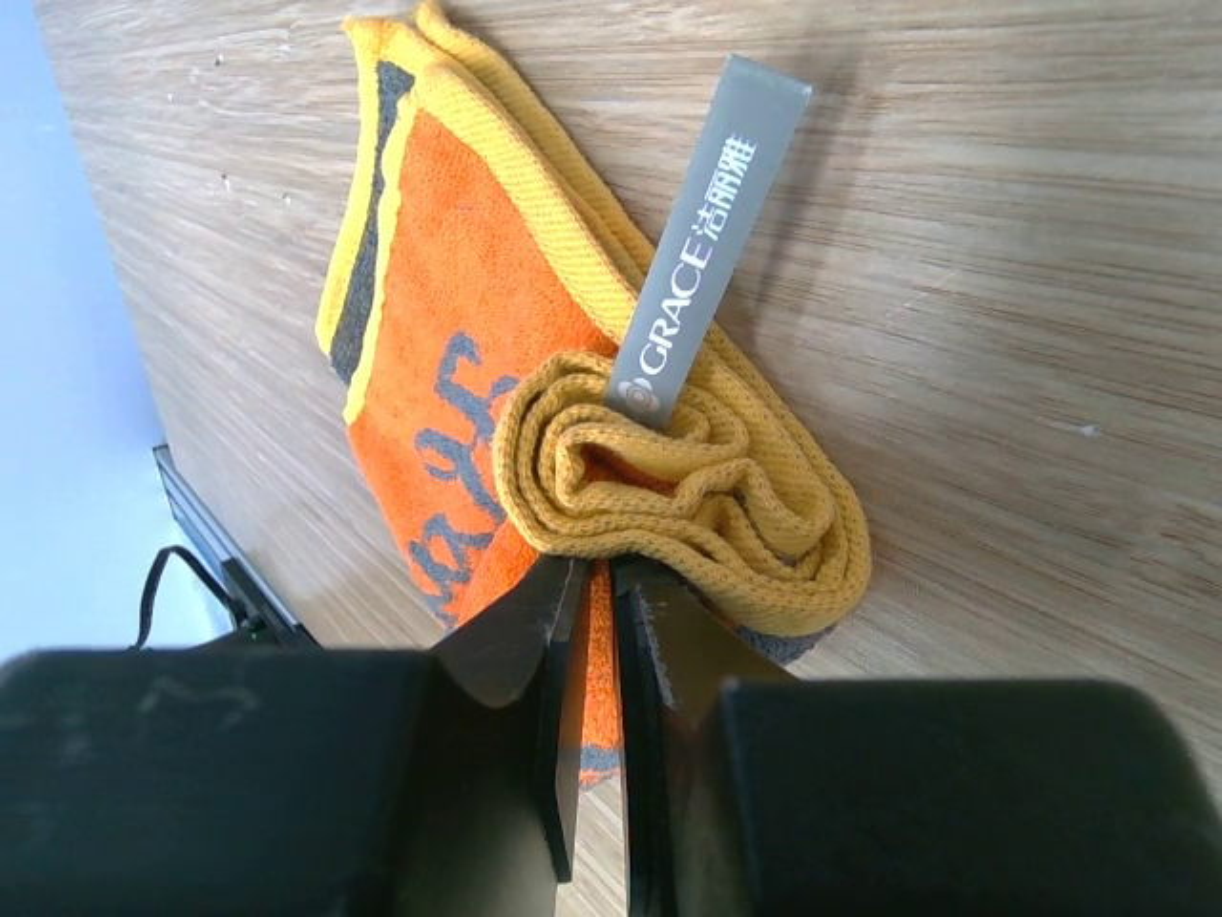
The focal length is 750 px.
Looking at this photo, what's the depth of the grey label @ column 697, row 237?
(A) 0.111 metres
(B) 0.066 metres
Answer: (A) 0.111 metres
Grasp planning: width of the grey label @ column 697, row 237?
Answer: 0.012 metres
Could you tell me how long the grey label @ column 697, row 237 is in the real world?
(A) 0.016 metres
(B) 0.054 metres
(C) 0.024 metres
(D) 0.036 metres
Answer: (B) 0.054 metres
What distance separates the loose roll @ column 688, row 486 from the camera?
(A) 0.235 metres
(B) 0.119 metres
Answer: (B) 0.119 metres
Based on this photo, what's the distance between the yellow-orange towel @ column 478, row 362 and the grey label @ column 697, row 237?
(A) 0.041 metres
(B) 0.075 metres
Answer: (B) 0.075 metres
